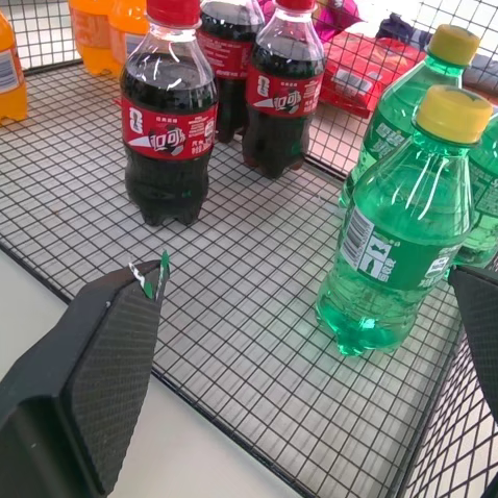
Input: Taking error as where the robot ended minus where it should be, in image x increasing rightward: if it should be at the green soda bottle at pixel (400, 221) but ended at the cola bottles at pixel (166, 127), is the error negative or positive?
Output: negative
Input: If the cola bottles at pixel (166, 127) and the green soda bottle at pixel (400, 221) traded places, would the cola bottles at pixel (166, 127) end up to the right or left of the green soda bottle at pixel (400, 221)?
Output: right
